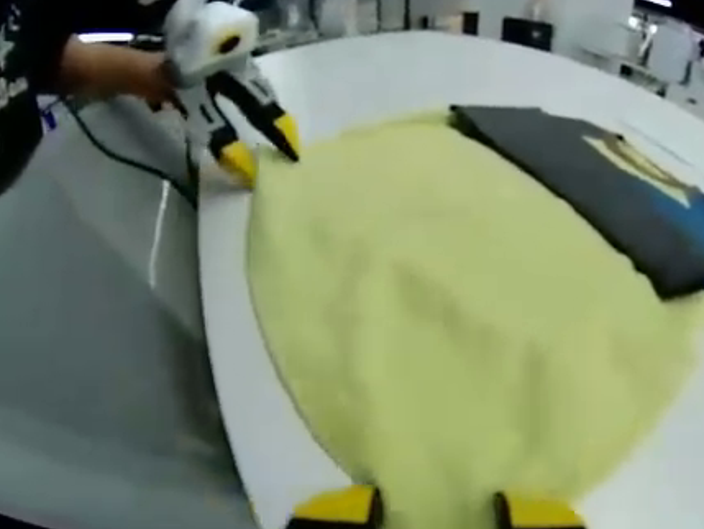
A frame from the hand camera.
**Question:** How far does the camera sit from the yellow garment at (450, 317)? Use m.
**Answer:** 0.159

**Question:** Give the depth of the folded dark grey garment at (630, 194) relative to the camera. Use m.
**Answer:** 0.213

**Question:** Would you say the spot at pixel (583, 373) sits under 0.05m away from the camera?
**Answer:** no

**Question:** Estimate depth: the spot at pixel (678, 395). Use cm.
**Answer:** 9.8

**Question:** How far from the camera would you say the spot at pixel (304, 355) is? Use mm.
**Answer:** 161

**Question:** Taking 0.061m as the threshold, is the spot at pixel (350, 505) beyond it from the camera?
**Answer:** yes

